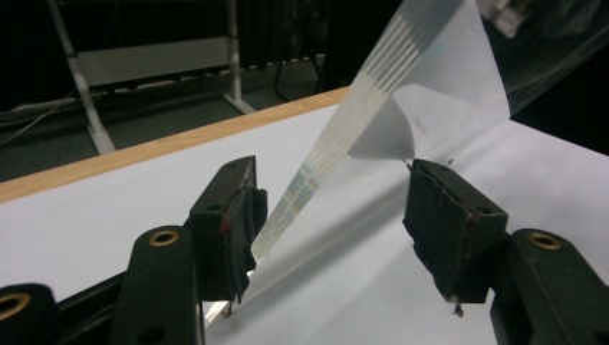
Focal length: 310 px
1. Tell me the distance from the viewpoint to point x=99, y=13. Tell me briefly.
The depth of point x=99, y=13 is 63 in.
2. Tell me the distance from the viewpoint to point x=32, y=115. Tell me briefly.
The depth of point x=32, y=115 is 65 in.
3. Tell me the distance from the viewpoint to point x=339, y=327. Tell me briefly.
The depth of point x=339, y=327 is 8 in.
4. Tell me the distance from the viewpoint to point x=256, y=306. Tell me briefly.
The depth of point x=256, y=306 is 9 in.
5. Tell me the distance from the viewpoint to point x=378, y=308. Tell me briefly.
The depth of point x=378, y=308 is 9 in.
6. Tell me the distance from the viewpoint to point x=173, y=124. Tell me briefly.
The depth of point x=173, y=124 is 68 in.
